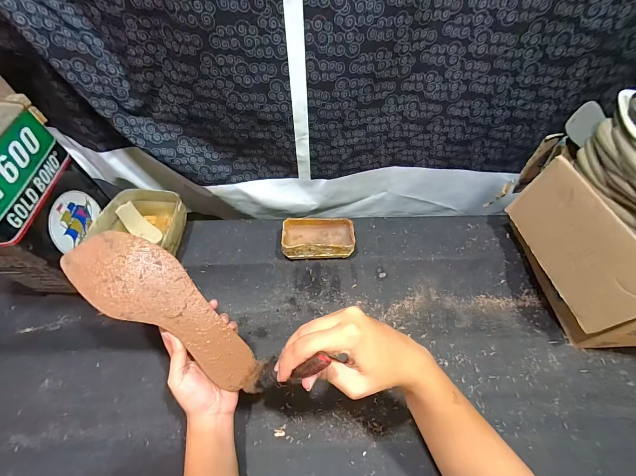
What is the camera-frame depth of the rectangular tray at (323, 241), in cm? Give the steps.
Edges: (280, 238), (355, 238)
True size across the view ≈ 13.6 cm
Size in pixels = 355 − 280 = 75 px
Focal length ≈ 280 px
Depth = focal length × true size / size in pixels = 280 × 13.6 / 75 = 50.8 cm
